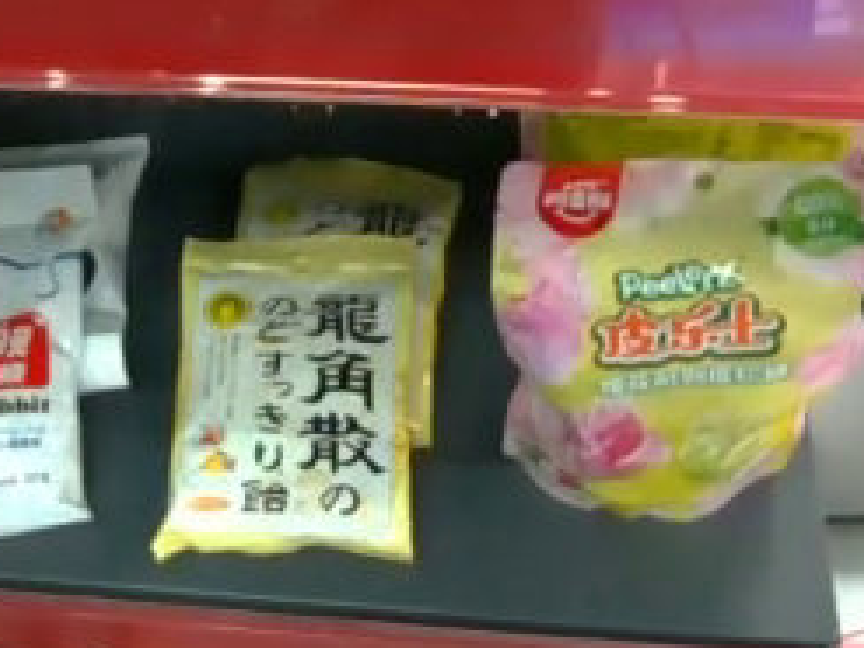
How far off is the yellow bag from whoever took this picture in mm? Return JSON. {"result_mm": 612}
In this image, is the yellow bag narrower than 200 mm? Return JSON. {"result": true}
